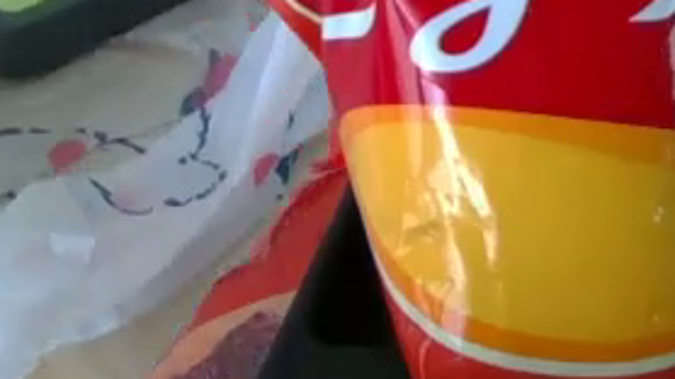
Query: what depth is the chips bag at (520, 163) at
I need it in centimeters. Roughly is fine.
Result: 6 cm
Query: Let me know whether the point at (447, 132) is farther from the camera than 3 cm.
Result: yep
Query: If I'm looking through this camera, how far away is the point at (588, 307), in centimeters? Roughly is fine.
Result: 7 cm
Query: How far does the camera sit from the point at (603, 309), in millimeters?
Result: 65 mm
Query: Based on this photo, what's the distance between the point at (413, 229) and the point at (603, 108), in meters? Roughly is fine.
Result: 0.02 m
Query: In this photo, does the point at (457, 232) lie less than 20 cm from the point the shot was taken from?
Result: yep
